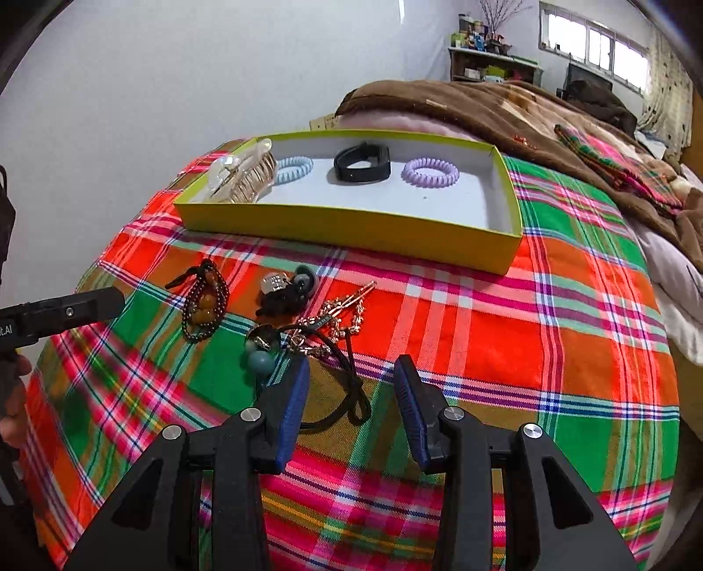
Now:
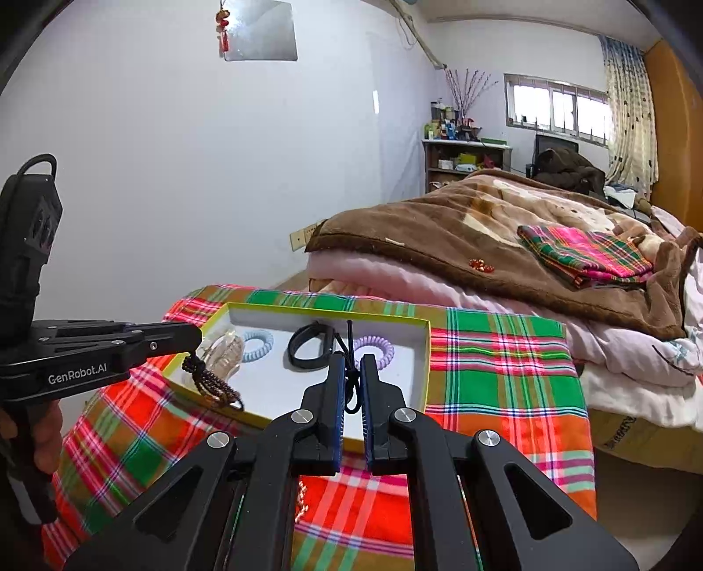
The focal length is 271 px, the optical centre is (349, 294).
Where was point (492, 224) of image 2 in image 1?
[529, 117]
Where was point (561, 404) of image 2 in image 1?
[632, 261]
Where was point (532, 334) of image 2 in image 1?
[590, 196]
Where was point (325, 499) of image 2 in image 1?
[401, 324]
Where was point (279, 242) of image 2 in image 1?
[297, 129]
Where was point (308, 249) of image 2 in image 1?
[338, 114]
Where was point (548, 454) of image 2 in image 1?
[633, 302]
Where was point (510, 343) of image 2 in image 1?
[572, 195]
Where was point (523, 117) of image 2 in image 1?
[557, 45]
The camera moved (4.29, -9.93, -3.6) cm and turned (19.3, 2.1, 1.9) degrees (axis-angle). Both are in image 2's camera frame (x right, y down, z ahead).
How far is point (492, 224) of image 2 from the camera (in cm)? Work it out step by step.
Match in image 1: (529, 117)
Lens distortion: too large to triangulate
Depth: about 65.6 cm
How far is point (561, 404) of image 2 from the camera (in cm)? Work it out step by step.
Match in image 1: (632, 261)
Lens distortion: too large to triangulate
Depth: about 19.3 cm
